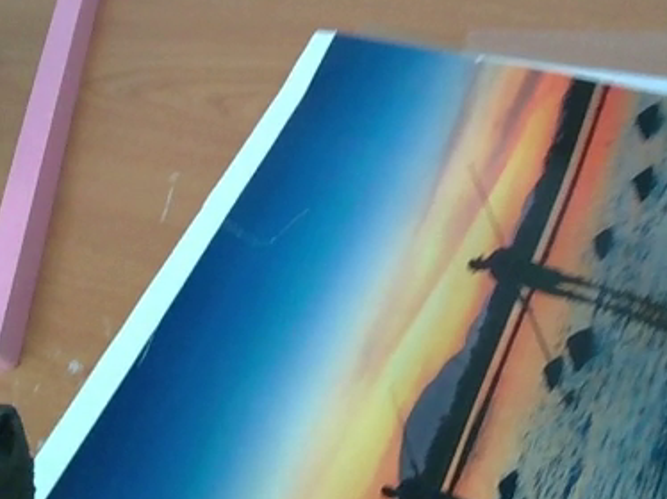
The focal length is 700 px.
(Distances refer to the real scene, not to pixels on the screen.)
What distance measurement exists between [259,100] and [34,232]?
15.6 centimetres

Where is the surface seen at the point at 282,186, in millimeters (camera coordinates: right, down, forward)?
(-29, -37, 404)

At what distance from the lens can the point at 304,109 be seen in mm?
433

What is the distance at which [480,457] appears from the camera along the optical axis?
307mm

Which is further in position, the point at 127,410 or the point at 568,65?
the point at 568,65

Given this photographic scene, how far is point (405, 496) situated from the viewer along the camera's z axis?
0.304 metres

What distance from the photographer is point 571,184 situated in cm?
36.9

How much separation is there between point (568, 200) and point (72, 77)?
336 millimetres

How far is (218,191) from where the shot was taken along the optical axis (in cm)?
41.1

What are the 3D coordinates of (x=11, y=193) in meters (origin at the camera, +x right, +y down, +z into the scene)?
(-0.190, -0.034, 0.418)

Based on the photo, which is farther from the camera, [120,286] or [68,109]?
[68,109]

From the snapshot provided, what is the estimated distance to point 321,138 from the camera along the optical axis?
0.418m

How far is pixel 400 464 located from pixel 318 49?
0.901 feet

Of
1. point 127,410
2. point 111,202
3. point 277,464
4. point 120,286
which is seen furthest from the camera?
point 111,202

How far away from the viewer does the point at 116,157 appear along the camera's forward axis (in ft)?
1.449

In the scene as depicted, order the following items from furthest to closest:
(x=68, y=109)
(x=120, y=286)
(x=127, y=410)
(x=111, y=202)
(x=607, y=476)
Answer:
(x=68, y=109) → (x=111, y=202) → (x=120, y=286) → (x=127, y=410) → (x=607, y=476)

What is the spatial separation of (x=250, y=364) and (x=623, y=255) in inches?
7.59

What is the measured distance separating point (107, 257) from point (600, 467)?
0.910 ft

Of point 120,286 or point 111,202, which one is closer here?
point 120,286

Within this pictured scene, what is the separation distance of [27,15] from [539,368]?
1.513 feet

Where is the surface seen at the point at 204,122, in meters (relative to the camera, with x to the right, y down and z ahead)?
(-0.082, -0.082, 0.446)

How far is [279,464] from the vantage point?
1.054 feet

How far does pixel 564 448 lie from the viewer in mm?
302
